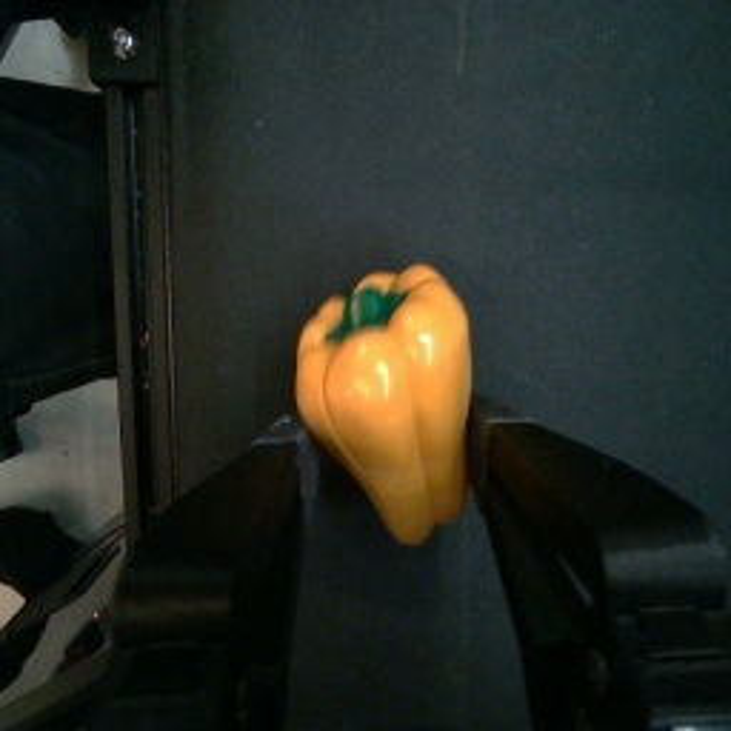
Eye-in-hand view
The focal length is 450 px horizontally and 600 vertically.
[request] Determine whether point column 486, row 115 is positioned at a distance of less than 9 centimetres from the camera.
[reply] No
[request] Determine whether point column 129, row 29 is positioned at a distance of less than 8 centimetres from the camera.
[reply] No
[request] Determine whether point column 675, row 178 is positioned at a distance of less than 30 centimetres from the camera.
[reply] Yes
[request] Determine whether point column 592, row 395 is positioned at a distance of less than 36 centimetres from the camera.
[reply] Yes
[request] Determine whether point column 666, row 326 is positioned at a distance of less than 39 centimetres from the camera.
[reply] Yes
[request] Determine whether point column 595, row 244 is positioned at a distance of less than 30 centimetres from the camera.
[reply] Yes
[request] What's the depth of point column 612, row 652 in this frame, in centimeters? Just the number.
[reply] 7.0
[request] how far away is point column 486, row 115 from point column 129, row 29
Measure in centimeters. Just the number.
[reply] 11.8
